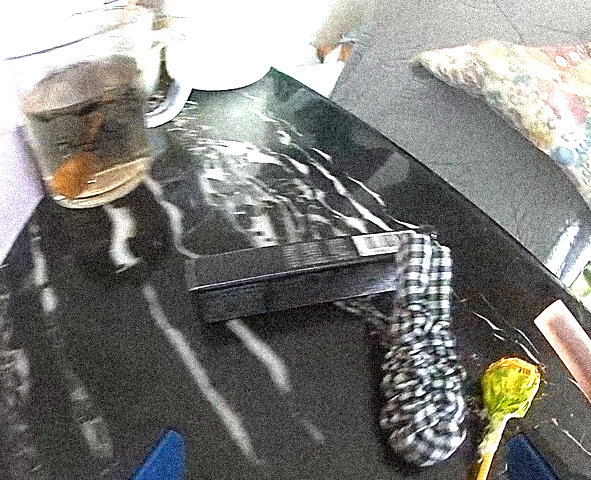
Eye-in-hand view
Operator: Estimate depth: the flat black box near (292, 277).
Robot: That's 17.1 centimeters.
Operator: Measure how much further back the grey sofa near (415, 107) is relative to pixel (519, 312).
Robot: The grey sofa near (415, 107) sits 25.5 centimeters further back.
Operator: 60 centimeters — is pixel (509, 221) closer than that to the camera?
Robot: Yes
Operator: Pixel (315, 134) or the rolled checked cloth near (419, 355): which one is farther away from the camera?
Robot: It's pixel (315, 134).
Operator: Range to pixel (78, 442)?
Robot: Looks like 13.5 centimeters.
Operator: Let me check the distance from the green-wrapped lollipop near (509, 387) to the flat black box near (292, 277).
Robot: Around 10.4 centimeters, point to point.
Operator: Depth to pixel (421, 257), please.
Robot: Roughly 16.0 centimeters from the viewpoint.
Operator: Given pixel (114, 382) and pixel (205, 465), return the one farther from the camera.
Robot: Pixel (114, 382) is more distant.
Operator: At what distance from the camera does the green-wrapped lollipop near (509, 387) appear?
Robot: That's 13.9 centimeters.
